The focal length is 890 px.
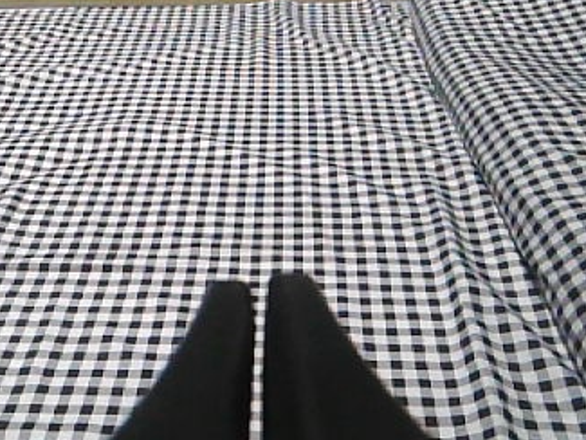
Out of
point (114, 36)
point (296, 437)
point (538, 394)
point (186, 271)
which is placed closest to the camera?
point (296, 437)

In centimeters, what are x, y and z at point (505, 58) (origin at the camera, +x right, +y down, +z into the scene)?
(27.5, -20.8, 115.1)

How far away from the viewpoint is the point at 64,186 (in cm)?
100.8

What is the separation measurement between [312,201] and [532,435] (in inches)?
14.35

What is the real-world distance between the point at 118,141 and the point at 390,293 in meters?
0.427

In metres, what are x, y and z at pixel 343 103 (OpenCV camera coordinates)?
(0.067, -0.153, 1.173)

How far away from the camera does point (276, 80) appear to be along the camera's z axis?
1.239m

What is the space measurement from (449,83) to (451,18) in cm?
17.5

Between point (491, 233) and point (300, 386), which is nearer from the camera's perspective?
point (300, 386)

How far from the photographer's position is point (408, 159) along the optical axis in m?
1.046

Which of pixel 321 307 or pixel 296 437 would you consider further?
pixel 321 307

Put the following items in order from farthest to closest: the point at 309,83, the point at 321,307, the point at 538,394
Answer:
the point at 309,83
the point at 538,394
the point at 321,307

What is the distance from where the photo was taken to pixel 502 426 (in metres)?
0.693

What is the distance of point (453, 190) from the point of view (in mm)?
992

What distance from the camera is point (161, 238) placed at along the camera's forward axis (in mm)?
920

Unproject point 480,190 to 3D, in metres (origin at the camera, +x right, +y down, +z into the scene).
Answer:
(0.203, -0.033, 0.979)

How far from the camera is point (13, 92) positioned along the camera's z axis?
121.7 centimetres

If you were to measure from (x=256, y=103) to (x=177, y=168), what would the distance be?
191mm

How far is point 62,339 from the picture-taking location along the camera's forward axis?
31.08 inches

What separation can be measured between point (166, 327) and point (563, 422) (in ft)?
1.095

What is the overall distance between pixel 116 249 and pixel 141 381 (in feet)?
0.641

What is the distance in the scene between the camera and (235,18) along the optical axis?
1.447 meters

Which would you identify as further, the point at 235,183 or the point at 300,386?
the point at 235,183
